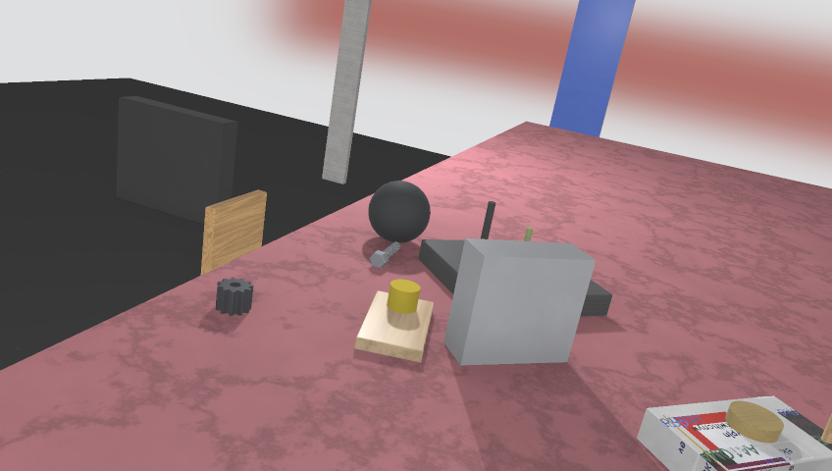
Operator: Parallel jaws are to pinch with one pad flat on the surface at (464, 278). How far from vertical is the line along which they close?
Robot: roughly 90 deg
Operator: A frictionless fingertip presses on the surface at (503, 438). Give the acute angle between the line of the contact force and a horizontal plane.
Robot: roughly 90 deg
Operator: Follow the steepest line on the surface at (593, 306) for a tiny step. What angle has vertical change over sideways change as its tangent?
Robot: roughly 90 deg
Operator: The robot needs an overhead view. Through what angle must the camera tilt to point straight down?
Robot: roughly 71 deg
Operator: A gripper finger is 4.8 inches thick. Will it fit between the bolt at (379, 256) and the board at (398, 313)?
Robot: no
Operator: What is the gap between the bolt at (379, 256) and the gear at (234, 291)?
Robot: roughly 5.0 inches
